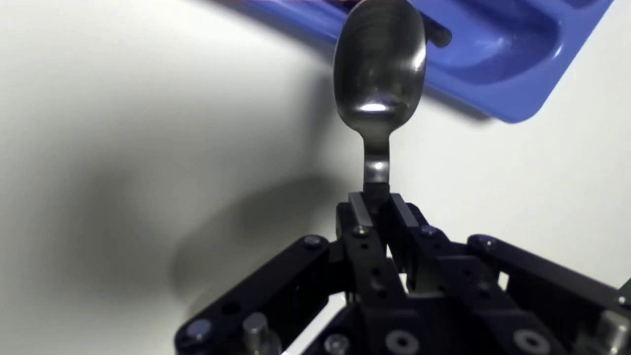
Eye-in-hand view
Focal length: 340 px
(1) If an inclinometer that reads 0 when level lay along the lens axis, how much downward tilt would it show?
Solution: about 61 deg
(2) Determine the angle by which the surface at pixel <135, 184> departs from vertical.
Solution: about 90 deg
